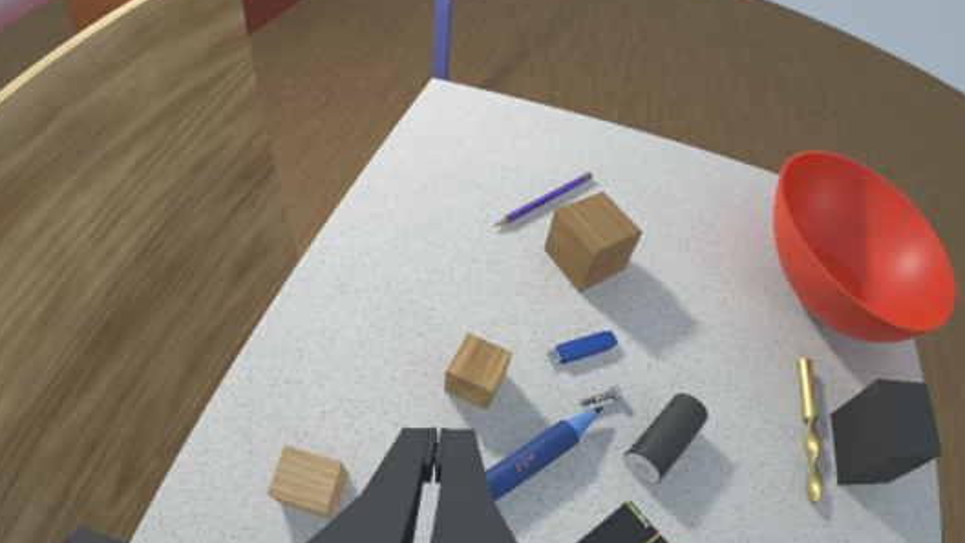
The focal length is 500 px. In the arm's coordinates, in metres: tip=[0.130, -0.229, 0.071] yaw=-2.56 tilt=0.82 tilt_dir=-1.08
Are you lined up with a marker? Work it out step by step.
Marker: at (538, 454)
Where the gripper would land, going straight down: (433, 518)
Gap right in the image: about 0.052 m
Gap up in the image: about 0.033 m
Image right, in the arm's axes = (cos(yaw), sin(yaw)) = (cos(-2.56), sin(-2.56)) = (-0.836, -0.549)
Image up, in the arm's axes = (-sin(yaw), cos(yaw)) = (0.549, -0.836)
Move = gap right * image right + gap up * image up = 0.052 * (-0.836, -0.549) + 0.033 * (0.549, -0.836) = (-0.025, -0.056) m
New position = tip + move = (0.130, -0.229) + (-0.025, -0.056) = (0.105, -0.285) m
Length of the move = sqrt((-0.025)^2 + (-0.056)^2) = 0.061 m
Lined up (within 0.02 m)? 0.061 >= 0.02, so no
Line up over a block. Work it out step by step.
Block: at (307, 481)
Where the gripper would land, going straight down: (433, 518)
Gap right in the image: about -0.061 m
Gap up in the image: about 0.009 m
Image right, in the arm's axes = (cos(yaw), sin(yaw)) = (cos(-2.56), sin(-2.56)) = (-0.836, -0.549)
Image up, in the arm's axes = (-sin(yaw), cos(yaw)) = (0.549, -0.836)
Move = gap right * image right + gap up * image up = -0.061 * (-0.836, -0.549) + 0.009 * (0.549, -0.836) = (0.056, 0.026) m
New position = tip + move = (0.130, -0.229) + (0.056, 0.026) = (0.186, -0.203) m
Length of the move = sqrt(0.056^2 + 0.026^2) = 0.062 m
Lined up before the move (within 0.02 m)? 0.062 >= 0.02, so no
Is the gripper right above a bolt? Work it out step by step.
Bolt: at (602, 397)
Where the gripper would land, going straight down: (433, 518)
Gap right in the image: about 0.095 m
Gap up in the image: about 0.069 m
Image right, in the arm's axes = (cos(yaw), sin(yaw)) = (cos(-2.56), sin(-2.56)) = (-0.836, -0.549)
Image up, in the arm's axes = (-sin(yaw), cos(yaw)) = (0.549, -0.836)
Move = gap right * image right + gap up * image up = 0.095 * (-0.836, -0.549) + 0.069 * (0.549, -0.836) = (-0.042, -0.110) m
New position = tip + move = (0.130, -0.229) + (-0.042, -0.110) = (0.088, -0.339) m
Length of the move = sqrt((-0.042)^2 + (-0.110)^2) = 0.118 m
Lined up (within 0.02 m)? 0.118 >= 0.02, so no
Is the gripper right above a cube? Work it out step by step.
Cube: at (591, 240)
Where the gripper would land, going straight down: (433, 518)
Gap right in the image: about 0.091 m
Gap up in the image: about 0.160 m
Image right, in the arm's axes = (cos(yaw), sin(yaw)) = (cos(-2.56), sin(-2.56)) = (-0.836, -0.549)
Image up, in the arm's axes = (-sin(yaw), cos(yaw)) = (0.549, -0.836)
Move = gap right * image right + gap up * image up = 0.091 * (-0.836, -0.549) + 0.160 * (0.549, -0.836) = (0.012, -0.184) m
New position = tip + move = (0.130, -0.229) + (0.012, -0.184) = (0.142, -0.413) m
Length of the move = sqrt(0.012^2 + (-0.184)^2) = 0.184 m
Lined up (within 0.02 m)? 0.184 >= 0.02, so no
